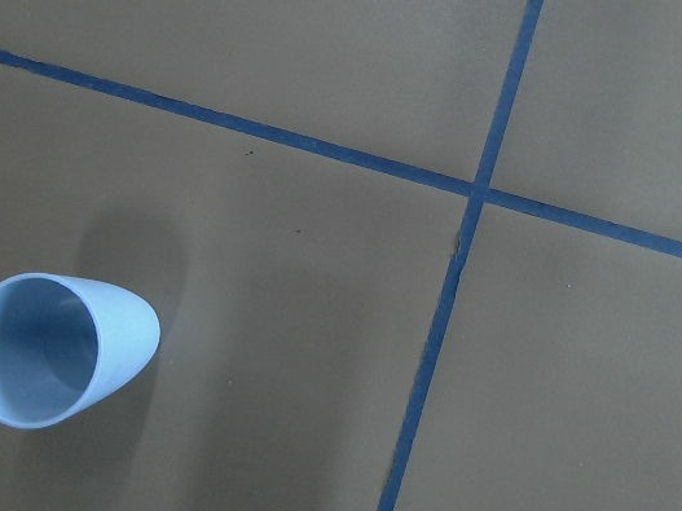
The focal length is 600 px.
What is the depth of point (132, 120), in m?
0.43
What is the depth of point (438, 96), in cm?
41.1
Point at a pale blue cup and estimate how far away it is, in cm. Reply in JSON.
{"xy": [53, 343], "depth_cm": 37.7}
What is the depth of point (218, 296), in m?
0.41
